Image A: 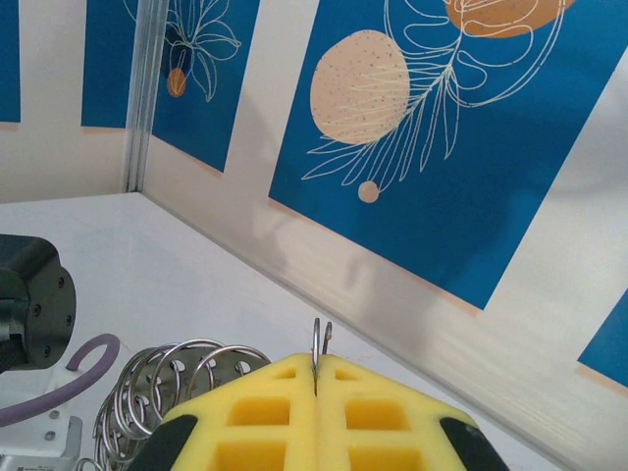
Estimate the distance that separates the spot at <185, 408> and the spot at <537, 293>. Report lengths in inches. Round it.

My estimate is 21 inches.

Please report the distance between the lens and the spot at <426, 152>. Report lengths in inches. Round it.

Around 22 inches.

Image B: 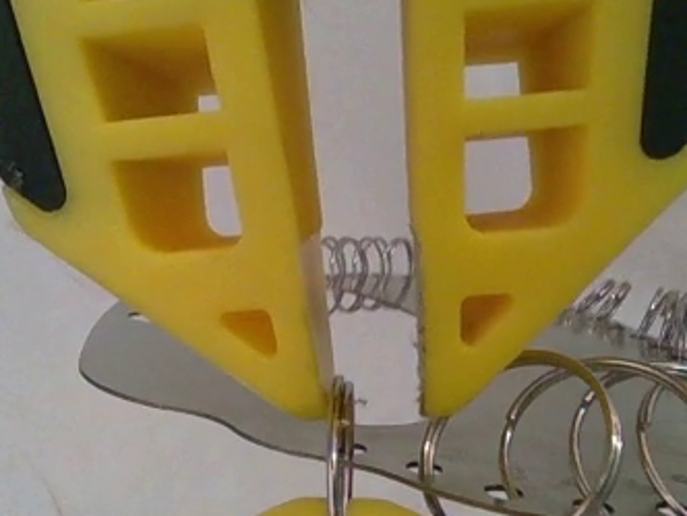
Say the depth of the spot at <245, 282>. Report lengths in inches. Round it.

About 3 inches.

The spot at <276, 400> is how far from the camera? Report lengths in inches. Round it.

Roughly 3 inches from the viewpoint.

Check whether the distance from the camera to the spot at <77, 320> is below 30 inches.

Yes.

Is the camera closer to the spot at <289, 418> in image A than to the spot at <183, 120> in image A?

Yes.

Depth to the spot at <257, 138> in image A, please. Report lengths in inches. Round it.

Close to 28 inches.

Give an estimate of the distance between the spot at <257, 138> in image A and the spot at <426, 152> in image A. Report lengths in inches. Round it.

About 13 inches apart.

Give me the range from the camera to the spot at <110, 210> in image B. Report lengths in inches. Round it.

It's 3 inches away.

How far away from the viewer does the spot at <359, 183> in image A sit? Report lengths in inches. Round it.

It's about 24 inches away.

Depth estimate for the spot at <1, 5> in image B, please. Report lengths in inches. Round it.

The depth is 3 inches.

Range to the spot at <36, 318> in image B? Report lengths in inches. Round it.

15 inches or so.

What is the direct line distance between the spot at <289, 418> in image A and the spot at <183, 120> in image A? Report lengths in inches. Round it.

I'd say 34 inches.

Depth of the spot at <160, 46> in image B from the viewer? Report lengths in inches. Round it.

Approximately 3 inches.

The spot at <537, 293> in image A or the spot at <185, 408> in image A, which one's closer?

The spot at <185, 408> in image A is nearer the lens.

